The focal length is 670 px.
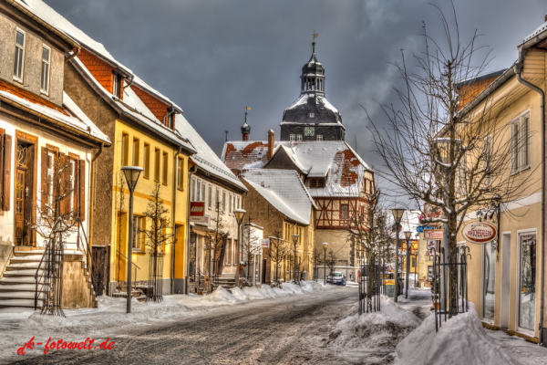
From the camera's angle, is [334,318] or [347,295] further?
[347,295]

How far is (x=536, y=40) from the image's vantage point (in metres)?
13.2

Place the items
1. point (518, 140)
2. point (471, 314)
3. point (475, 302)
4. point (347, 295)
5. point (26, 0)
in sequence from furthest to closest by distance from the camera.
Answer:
point (347, 295) > point (26, 0) > point (475, 302) > point (518, 140) > point (471, 314)

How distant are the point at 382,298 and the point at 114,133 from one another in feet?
38.3

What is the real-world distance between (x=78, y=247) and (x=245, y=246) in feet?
83.0

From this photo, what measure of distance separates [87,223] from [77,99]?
5970mm

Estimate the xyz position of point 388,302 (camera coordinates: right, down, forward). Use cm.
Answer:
(329, 342, 1903)

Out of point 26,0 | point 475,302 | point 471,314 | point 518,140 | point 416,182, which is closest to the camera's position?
point 471,314

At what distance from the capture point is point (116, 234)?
25844mm

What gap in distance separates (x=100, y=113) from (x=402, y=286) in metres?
26.4

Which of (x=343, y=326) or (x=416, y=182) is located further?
(x=343, y=326)

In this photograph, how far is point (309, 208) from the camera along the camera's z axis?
71000 mm

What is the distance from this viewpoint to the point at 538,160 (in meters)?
14.2

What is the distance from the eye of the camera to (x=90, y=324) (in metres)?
14.8

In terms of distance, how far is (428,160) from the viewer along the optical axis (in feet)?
41.0

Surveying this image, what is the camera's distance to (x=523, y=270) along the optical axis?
15086 millimetres

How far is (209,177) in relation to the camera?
38.5 m

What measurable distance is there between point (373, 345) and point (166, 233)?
60.1 feet

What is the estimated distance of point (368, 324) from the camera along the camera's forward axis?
46.9 feet

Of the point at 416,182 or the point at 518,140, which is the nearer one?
the point at 416,182

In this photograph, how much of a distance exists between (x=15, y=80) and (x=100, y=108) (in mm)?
6806

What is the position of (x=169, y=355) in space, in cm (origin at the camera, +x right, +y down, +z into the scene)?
(-174, 287, 1110)

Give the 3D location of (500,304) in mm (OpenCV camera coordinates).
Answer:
(5630, 3024, 16594)
